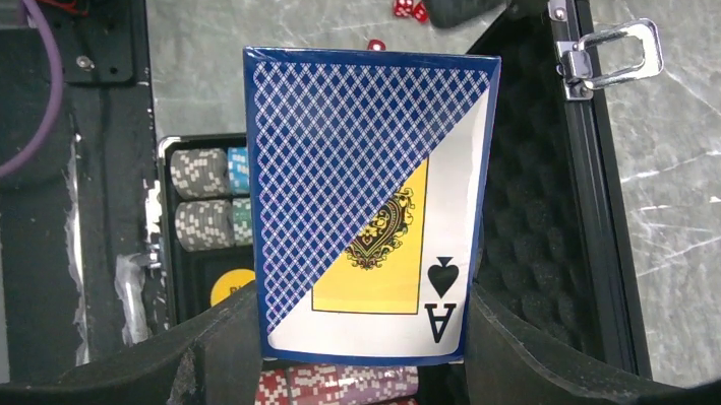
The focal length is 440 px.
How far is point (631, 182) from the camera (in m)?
0.502
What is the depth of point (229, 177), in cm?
35.6
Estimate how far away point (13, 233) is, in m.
0.349
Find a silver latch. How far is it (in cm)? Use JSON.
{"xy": [641, 29], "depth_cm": 19.0}
